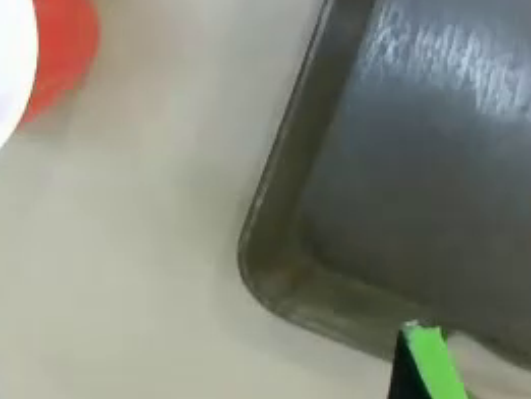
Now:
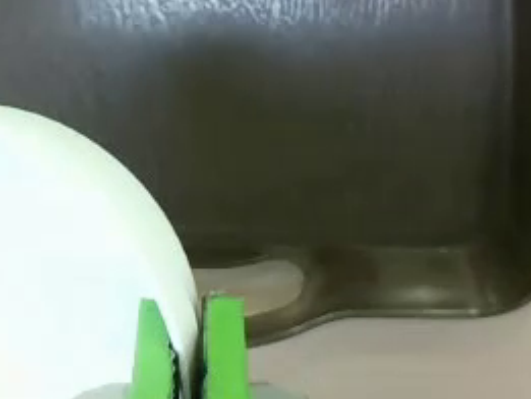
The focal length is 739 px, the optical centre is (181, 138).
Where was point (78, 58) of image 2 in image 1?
[506, 146]
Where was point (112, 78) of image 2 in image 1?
[529, 178]
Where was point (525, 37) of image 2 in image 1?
out of view
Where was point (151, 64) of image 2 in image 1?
out of view
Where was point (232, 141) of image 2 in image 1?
out of view
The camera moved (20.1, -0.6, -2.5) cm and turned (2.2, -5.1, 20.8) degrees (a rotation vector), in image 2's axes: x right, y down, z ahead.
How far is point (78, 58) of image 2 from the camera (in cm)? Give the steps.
Same point in image 1: (506, 146)
Lens distortion: too large to triangulate
Depth ≈ 30.7 cm
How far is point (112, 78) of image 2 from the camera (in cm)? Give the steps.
Same point in image 1: (529, 178)
Lens distortion: too large to triangulate
Depth ≈ 30.5 cm
